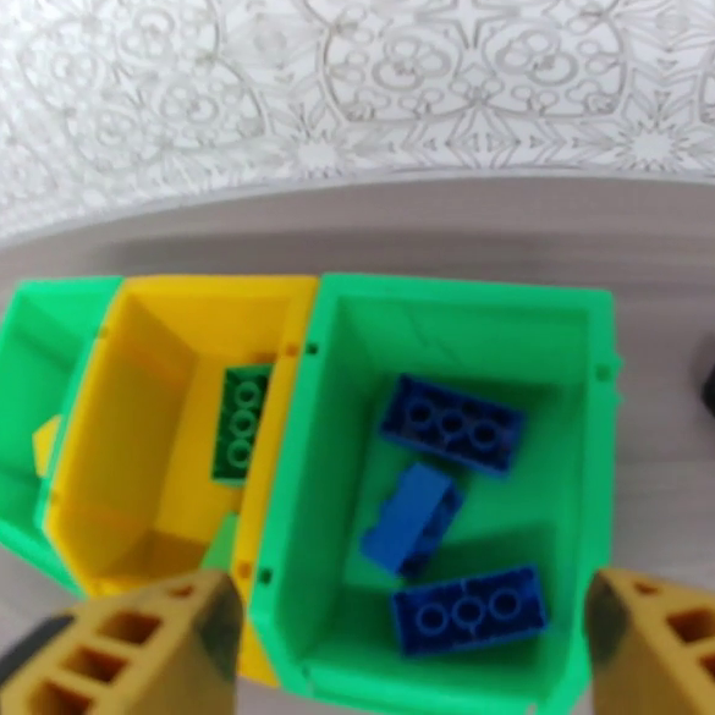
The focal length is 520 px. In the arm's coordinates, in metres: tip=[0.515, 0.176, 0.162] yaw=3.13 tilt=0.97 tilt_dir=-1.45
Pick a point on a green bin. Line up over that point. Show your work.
Green bin: pixel (533, 350)
Going straight down, the gripper lands at: (482, 595)
Gap right in the picture ~ 0.029 m
Gap up in the picture ~ 0.103 m
Picture right, in the arm's axes = (cos(yaw), sin(yaw)) = (cos(3.13), sin(3.13)) = (-1.000, 0.012)
Picture up, in the arm's axes = (-sin(yaw), cos(yaw)) = (-0.012, -1.000)
Move = gap right * picture right + gap up * picture up = 0.029 * (-1.000, 0.012) + 0.103 * (-0.012, -1.000) = (-0.030, -0.103) m
Goal = tip + move = (0.515, 0.176) + (-0.030, -0.103) = (0.485, 0.073) m
Length of the move = sqrt((-0.030)**2 + (-0.103)**2) = 0.107 m
Already lined up (within 0.02 m)? 0.107 >= 0.02, so no
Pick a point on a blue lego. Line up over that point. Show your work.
Blue lego: pixel (472, 612)
Going straight down, the gripper lands at: (482, 595)
Gap right in the picture ~ -0.005 m
Gap up in the picture ~ -0.008 m
Picture right, in the arm's axes = (cos(yaw), sin(yaw)) = (cos(3.13), sin(3.13)) = (-1.000, 0.012)
Picture up, in the arm's axes = (-sin(yaw), cos(yaw)) = (-0.012, -1.000)
Move = gap right * picture right + gap up * picture up = -0.005 * (-1.000, 0.012) + (-0.008) * (-0.012, -1.000) = (0.005, 0.008) m
Goal = tip + move = (0.515, 0.176) + (0.005, 0.008) = (0.520, 0.184) m
Length of the move = sqrt(0.005**2 + 0.008**2) = 0.009 m
Already lined up (within 0.02 m)? 0.009 < 0.02, so yes
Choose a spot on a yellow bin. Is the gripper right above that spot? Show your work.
Yellow bin: pixel (136, 512)
Going straight down, the gripper lands at: (482, 595)
Gap right in the picture ~ -0.185 m
Gap up in the picture ~ 0.032 m
Picture right, in the arm's axes = (cos(yaw), sin(yaw)) = (cos(3.13), sin(3.13)) = (-1.000, 0.012)
Picture up, in the arm's axes = (-sin(yaw), cos(yaw)) = (-0.012, -1.000)
Move = gap right * picture right + gap up * picture up = -0.185 * (-1.000, 0.012) + 0.032 * (-0.012, -1.000) = (0.185, -0.034) m
Goal = tip + move = (0.515, 0.176) + (0.185, -0.034) = (0.700, 0.142) m
Length of the move = sqrt(0.185**2 + (-0.034)**2) = 0.188 m
Lined up (within 0.02 m)? 0.188 >= 0.02, so no
